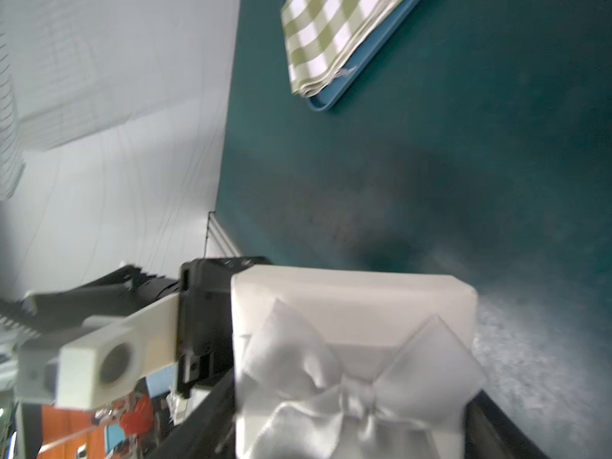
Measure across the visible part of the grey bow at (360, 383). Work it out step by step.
Real size: about 6.0 cm
Edge pixels: (256, 382), (482, 385)
Size in the image = sqrt((482 - 256)^2 + (385 - 382)^2) = 226 px
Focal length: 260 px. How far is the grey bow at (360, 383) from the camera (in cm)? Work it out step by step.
Distance from the camera = focal length * real size / size in the image = 260 * 6.0 / 226 = 6.9 cm
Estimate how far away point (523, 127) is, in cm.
19.8
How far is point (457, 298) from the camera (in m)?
0.070
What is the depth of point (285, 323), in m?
0.069
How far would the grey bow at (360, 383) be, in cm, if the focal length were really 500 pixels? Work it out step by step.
Distance from the camera = focal length * real size / size in the image = 500 * 6.0 / 226 = 13.3 cm
